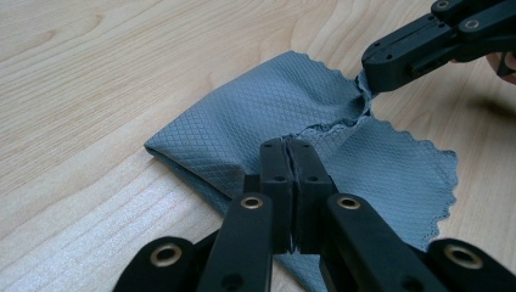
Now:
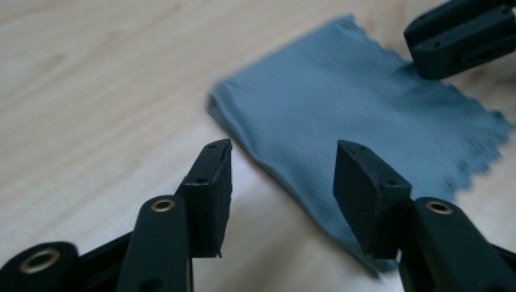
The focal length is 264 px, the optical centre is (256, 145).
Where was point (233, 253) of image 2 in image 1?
out of view
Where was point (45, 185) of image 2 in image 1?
out of view
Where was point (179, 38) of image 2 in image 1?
[51, 69]
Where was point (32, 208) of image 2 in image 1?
out of view
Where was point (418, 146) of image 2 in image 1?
hidden
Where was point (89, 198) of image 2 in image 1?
out of view
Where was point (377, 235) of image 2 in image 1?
on the gripper
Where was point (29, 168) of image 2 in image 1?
out of view
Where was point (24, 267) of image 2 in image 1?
on the gripper
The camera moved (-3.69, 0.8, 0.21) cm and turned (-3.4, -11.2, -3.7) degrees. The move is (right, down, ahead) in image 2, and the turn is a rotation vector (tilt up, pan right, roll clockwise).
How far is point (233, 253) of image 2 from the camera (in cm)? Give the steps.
Same point in image 1: out of view, so can't triangulate
Depth by eye ≈ 10.8 cm
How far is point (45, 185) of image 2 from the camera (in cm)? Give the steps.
Same point in image 1: out of view, so can't triangulate
Depth by eye ≈ 11.9 cm
